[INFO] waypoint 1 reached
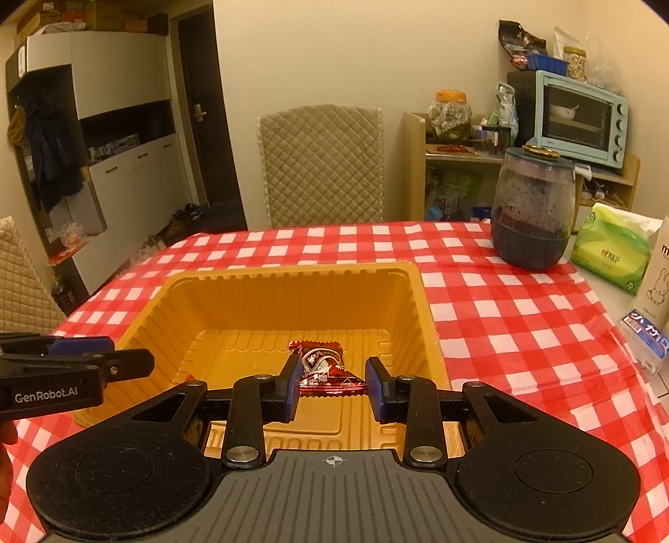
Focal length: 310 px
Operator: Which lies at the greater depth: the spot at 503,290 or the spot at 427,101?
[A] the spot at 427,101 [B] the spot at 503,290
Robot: [A] the spot at 427,101
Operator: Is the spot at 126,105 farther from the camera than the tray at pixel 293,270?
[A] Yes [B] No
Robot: [A] Yes
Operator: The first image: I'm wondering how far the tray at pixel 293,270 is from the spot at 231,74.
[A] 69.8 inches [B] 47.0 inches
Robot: [B] 47.0 inches
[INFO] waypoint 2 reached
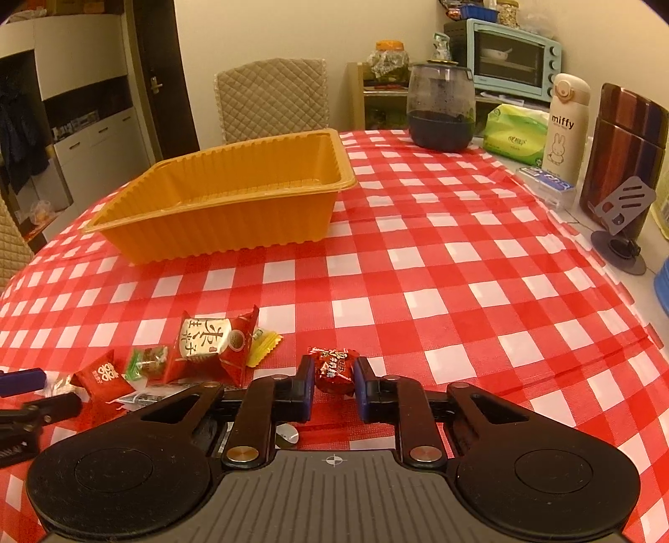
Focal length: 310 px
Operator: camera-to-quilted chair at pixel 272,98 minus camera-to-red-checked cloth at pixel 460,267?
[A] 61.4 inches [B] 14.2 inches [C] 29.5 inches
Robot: [C] 29.5 inches
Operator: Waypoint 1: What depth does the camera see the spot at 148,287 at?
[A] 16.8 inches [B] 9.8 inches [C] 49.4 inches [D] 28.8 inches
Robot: [A] 16.8 inches
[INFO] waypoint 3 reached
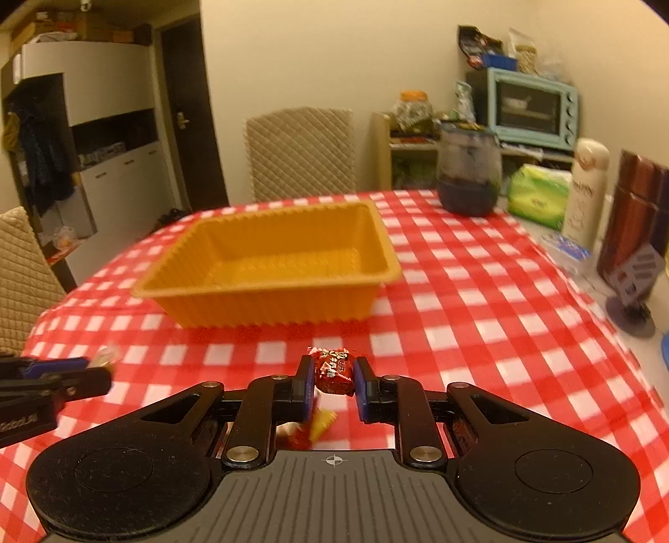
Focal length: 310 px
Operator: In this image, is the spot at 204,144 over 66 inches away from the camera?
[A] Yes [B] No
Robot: [A] Yes
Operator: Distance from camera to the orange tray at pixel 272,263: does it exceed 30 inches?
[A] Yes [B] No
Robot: [B] No
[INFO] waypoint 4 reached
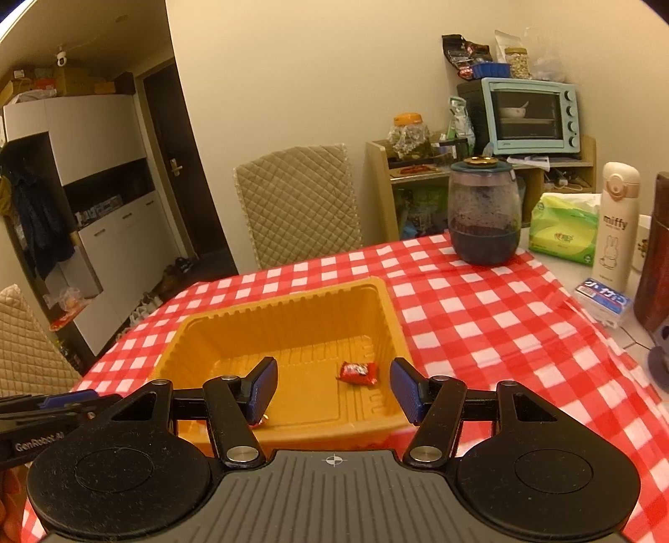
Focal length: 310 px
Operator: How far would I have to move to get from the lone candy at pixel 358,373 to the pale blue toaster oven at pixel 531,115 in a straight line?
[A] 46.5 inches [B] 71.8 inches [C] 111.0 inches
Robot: [A] 46.5 inches
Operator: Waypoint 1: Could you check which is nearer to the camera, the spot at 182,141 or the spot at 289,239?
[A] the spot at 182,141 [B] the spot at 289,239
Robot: [B] the spot at 289,239
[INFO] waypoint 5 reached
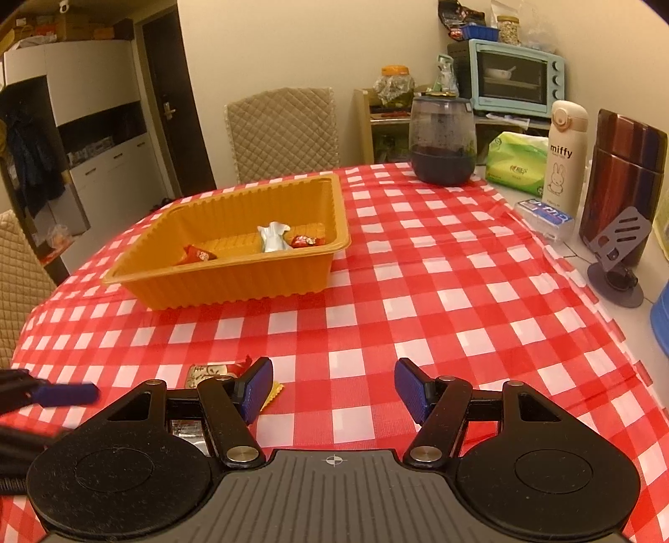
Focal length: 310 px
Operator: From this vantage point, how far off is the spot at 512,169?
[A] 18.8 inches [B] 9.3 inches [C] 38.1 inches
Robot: [A] 18.8 inches
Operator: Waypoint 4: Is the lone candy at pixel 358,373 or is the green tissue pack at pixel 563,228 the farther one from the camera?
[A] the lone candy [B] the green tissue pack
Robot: [B] the green tissue pack
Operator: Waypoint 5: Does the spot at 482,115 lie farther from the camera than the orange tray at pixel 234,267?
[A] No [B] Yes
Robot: [B] Yes
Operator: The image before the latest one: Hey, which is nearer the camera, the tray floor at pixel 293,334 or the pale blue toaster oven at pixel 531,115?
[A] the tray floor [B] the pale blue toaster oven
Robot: [A] the tray floor
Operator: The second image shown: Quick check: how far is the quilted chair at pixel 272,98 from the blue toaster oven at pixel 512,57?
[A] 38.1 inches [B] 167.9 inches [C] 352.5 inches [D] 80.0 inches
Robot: [A] 38.1 inches
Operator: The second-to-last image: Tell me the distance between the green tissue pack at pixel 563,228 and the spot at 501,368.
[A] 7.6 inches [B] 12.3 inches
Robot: [B] 12.3 inches
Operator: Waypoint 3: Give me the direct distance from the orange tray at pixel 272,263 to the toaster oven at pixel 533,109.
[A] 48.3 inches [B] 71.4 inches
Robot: [A] 48.3 inches
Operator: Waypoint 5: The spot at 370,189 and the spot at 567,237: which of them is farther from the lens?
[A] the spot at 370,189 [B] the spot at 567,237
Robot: [A] the spot at 370,189
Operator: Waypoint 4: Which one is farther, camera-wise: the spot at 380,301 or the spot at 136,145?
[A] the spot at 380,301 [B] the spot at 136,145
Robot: [B] the spot at 136,145
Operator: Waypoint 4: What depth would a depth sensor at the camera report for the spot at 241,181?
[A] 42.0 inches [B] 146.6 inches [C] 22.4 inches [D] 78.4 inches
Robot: [A] 42.0 inches
